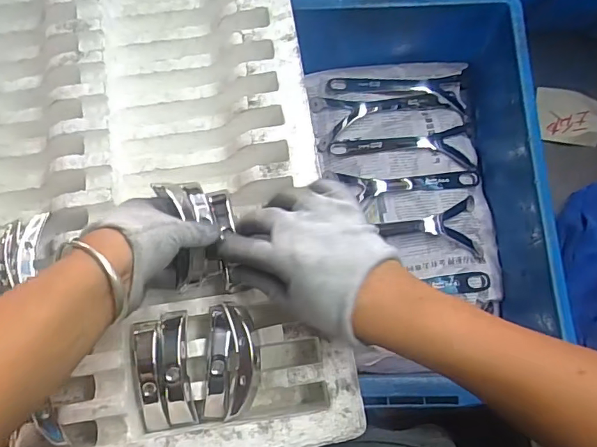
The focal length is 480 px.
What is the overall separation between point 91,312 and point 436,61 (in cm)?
62.4

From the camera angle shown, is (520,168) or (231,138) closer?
(231,138)

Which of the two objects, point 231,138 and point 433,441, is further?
point 231,138

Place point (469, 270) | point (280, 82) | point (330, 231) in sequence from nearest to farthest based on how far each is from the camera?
point (330, 231), point (280, 82), point (469, 270)

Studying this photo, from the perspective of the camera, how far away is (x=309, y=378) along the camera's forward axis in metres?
0.375

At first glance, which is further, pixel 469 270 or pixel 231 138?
pixel 469 270

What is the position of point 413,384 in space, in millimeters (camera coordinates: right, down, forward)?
(118, 165, 495)

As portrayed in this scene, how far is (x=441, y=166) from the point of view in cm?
68.2

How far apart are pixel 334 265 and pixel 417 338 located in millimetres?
72

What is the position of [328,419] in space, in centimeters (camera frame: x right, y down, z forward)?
(2.3, 14.9, 36.9)

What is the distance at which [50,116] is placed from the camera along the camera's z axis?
0.446 m

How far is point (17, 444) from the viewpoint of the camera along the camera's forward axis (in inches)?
14.90

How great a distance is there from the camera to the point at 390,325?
12.57 inches

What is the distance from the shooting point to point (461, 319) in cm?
31.1

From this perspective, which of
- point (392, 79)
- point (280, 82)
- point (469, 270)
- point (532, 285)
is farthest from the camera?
point (392, 79)

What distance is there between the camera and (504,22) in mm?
614

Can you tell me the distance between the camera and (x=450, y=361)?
0.313 meters

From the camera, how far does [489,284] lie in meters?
0.636

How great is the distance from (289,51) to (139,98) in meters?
0.151

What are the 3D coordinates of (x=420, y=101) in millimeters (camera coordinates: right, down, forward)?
(183, -183, 727)

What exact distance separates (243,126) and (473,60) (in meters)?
0.428

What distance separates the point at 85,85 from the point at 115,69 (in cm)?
5.2

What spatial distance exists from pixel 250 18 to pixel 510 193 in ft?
1.257
